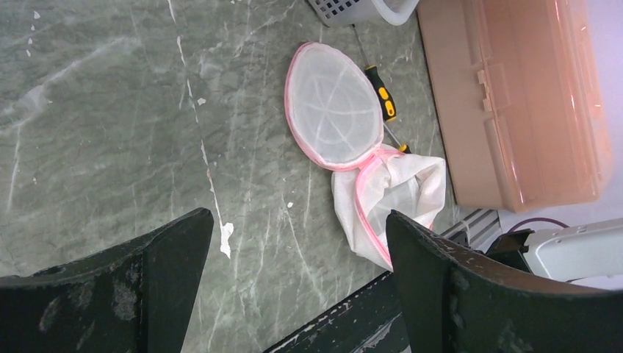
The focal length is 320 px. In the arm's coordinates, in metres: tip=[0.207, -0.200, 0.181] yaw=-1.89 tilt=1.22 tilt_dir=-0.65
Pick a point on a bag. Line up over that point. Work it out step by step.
Bag: at (386, 180)
Spot straight below the gripper: (173, 227)
Error right in the picture ≈ 0.236 m
Error up in the picture ≈ 0.067 m
Picture right, in the arm's axes = (cos(yaw), sin(yaw)) = (cos(-1.89), sin(-1.89)) = (-0.314, -0.949)
Picture up, in the arm's axes = (-sin(yaw), cos(yaw)) = (0.949, -0.314)
Move = error right × picture right + error up × picture up = 0.236 × (-0.314, -0.949) + 0.067 × (0.949, -0.314) = (-0.011, -0.245) m
Target = tip + move = (0.207, -0.200) + (-0.011, -0.245) = (0.196, -0.445) m
Distance to move = √((-0.011)² + (-0.245)²) = 0.245 m
Lined up already (within 0.02 m)? 0.245 ≥ 0.02, so no
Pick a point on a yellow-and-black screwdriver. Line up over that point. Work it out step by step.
Yellow-and-black screwdriver: at (386, 99)
Spot straight below the gripper: (173, 227)
Error right in the picture ≈ 0.270 m
Error up in the picture ≈ 0.194 m
Picture right, in the arm's axes = (cos(yaw), sin(yaw)) = (cos(-1.89), sin(-1.89)) = (-0.314, -0.949)
Picture up, in the arm's axes = (-sin(yaw), cos(yaw)) = (0.949, -0.314)
Move = error right × picture right + error up × picture up = 0.270 × (-0.314, -0.949) + 0.194 × (0.949, -0.314) = (0.099, -0.317) m
Target = tip + move = (0.207, -0.200) + (0.099, -0.317) = (0.306, -0.517) m
Distance to move = √(0.099² + (-0.317)²) = 0.332 m
Lined up already (within 0.02 m)? 0.332 ≥ 0.02, so no
